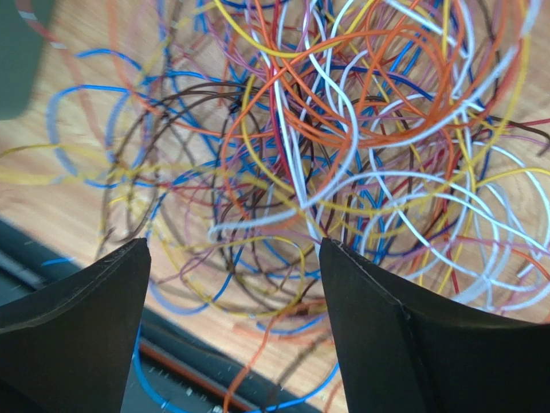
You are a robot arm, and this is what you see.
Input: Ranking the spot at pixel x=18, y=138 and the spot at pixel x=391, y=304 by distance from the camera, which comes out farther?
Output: the spot at pixel x=18, y=138
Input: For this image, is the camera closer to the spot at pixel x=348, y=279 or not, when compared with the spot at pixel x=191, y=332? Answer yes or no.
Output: yes
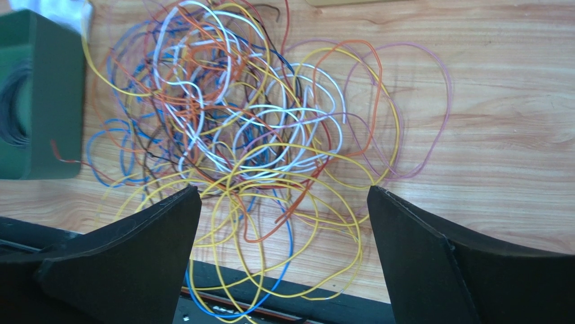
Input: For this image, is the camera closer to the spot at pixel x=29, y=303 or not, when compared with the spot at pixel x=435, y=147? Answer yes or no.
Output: yes
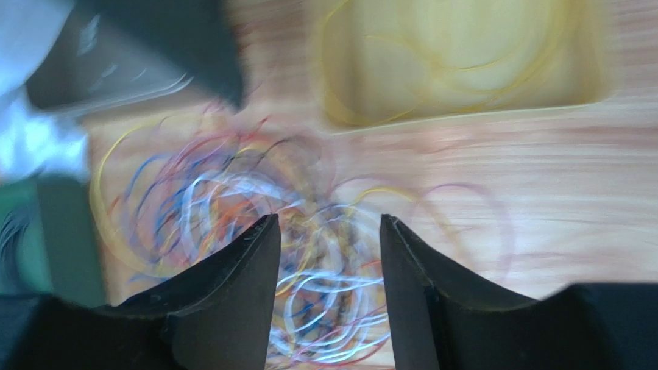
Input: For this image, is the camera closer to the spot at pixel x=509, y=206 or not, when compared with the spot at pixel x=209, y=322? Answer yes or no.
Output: no
